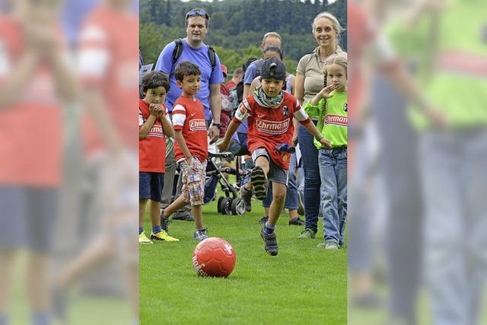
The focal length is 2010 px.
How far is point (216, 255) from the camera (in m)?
14.234
